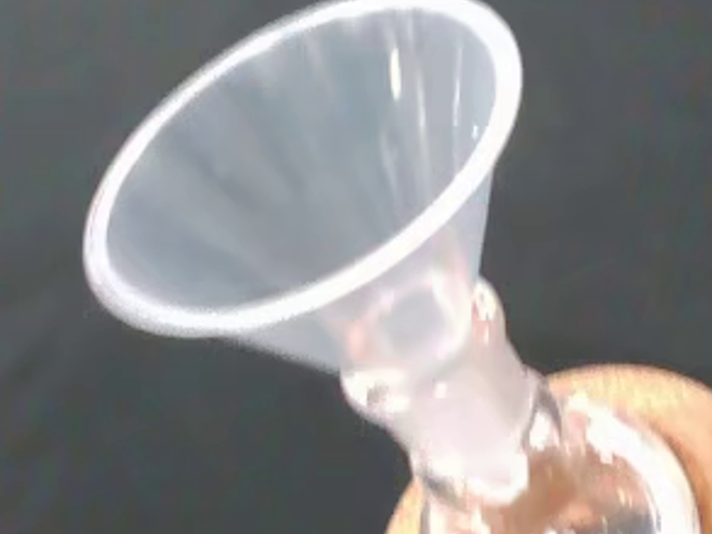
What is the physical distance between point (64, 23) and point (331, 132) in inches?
13.41

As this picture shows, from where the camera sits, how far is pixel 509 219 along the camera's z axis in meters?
0.37

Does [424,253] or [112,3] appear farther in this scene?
[112,3]

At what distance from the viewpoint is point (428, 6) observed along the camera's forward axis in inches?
8.13

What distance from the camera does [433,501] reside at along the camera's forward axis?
250 mm

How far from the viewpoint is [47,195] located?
1.567 ft

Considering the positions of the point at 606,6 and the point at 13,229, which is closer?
the point at 606,6

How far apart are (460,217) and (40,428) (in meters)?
0.24

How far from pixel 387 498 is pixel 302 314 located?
144 millimetres

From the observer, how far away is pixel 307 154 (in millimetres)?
228

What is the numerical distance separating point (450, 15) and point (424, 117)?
0.02 meters

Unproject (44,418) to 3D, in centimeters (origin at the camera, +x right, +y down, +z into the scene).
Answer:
(-8.3, 4.1, 40.5)

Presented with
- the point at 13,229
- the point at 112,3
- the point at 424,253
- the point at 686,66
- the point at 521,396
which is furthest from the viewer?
the point at 112,3

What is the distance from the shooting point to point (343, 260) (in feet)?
0.76

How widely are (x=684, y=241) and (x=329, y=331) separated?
0.525ft

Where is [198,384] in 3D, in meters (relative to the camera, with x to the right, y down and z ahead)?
(-0.041, 0.031, 0.386)

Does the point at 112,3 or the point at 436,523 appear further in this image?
the point at 112,3

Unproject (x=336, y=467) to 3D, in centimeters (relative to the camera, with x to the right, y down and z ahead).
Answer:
(-0.5, 4.7, 34.4)

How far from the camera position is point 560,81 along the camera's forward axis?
0.40 m

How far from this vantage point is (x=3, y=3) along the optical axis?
0.57 m

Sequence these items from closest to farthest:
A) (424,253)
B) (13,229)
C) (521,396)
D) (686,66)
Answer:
(424,253)
(521,396)
(686,66)
(13,229)

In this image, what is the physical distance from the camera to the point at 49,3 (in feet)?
1.83
